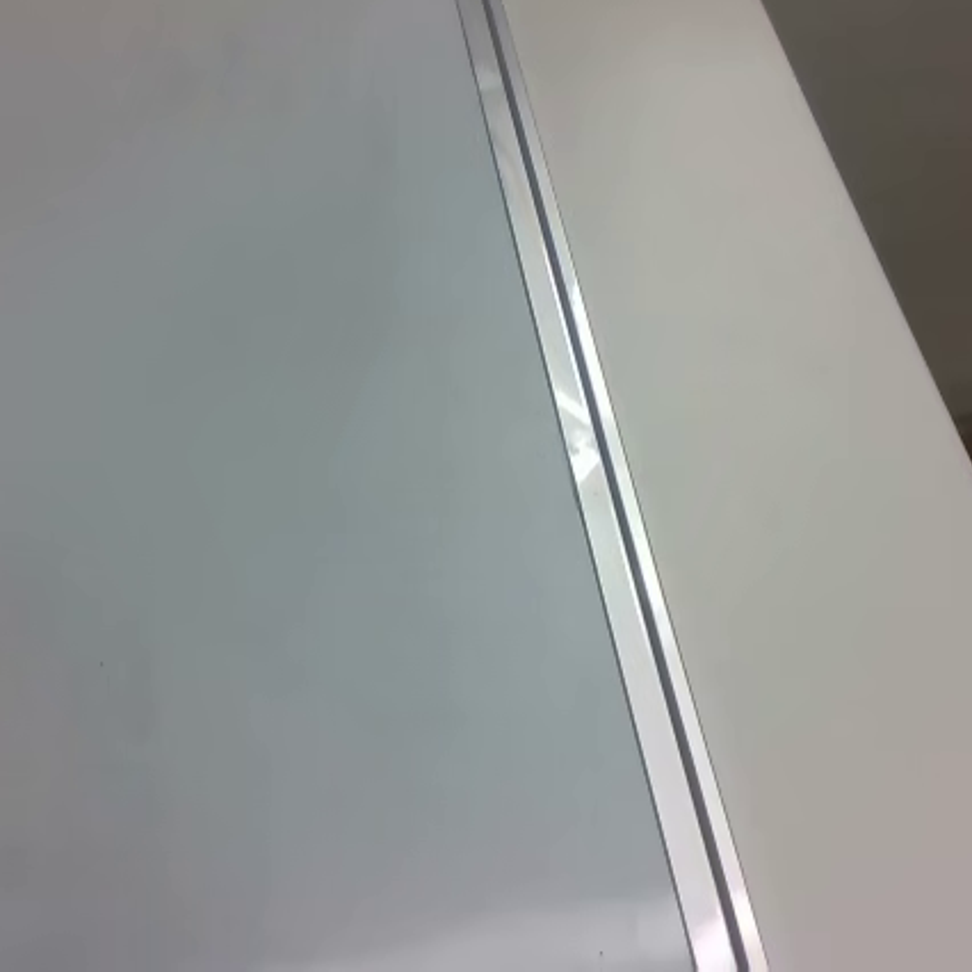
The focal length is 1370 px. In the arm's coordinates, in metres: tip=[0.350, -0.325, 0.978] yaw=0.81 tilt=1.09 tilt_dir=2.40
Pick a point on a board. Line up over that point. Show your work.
Board: at (122, 334)
Going straight down, the gripper lands: below the image
Gap right in the image ~ -0.103 m
Gap up in the image ~ 0.279 m
Image right, in the arm's axes = (cos(yaw), sin(yaw)) = (cos(0.81), sin(0.81)) = (0.689, 0.724)
Image up, in the arm's axes = (-sin(yaw), cos(yaw)) = (-0.724, 0.689)
Move = gap right * image right + gap up * image up = -0.103 * (0.689, 0.724) + 0.279 * (-0.724, 0.689) = (-0.273, 0.118) m
Target = tip + move = (0.350, -0.325) + (-0.273, 0.118) = (0.077, -0.207) m
Distance to move = sqrt((-0.273)**2 + 0.118**2) = 0.297 m
Lined up before the move (within 0.02 m)? 0.297 >= 0.02, so no
